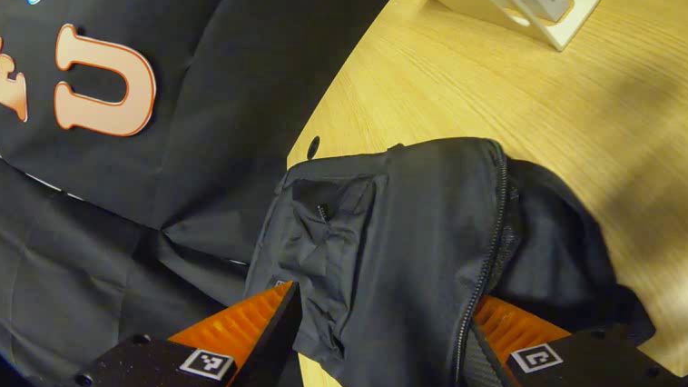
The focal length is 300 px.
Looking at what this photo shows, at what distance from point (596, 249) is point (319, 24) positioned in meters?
0.64

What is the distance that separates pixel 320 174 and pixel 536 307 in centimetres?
33.7

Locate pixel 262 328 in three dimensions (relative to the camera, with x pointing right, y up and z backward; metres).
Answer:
(-0.032, -0.060, -0.099)

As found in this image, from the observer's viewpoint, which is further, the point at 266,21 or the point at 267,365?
the point at 266,21

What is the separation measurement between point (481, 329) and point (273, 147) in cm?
75.9

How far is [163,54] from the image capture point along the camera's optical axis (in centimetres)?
47.3

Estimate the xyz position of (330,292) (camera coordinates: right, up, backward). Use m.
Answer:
(-0.016, -0.126, -0.307)

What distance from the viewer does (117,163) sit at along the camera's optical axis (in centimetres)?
66.1

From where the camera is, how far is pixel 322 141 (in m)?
0.60

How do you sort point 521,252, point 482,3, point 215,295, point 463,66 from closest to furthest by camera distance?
point 521,252 → point 482,3 → point 463,66 → point 215,295

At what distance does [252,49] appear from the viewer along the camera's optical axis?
53.2 cm

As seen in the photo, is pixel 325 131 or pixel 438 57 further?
pixel 325 131

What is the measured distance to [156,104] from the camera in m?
0.57

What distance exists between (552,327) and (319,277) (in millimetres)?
275

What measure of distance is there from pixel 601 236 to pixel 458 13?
1.174 feet

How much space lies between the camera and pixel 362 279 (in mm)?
288

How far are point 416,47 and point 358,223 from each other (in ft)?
1.01

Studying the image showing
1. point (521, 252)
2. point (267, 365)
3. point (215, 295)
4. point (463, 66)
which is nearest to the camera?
point (267, 365)

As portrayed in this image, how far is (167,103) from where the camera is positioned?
0.57 meters

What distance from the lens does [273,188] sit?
0.91 meters

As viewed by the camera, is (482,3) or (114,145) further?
(114,145)

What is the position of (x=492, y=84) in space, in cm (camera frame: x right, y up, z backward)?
(14.7, 12.1, -24.2)

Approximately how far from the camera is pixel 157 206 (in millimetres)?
836
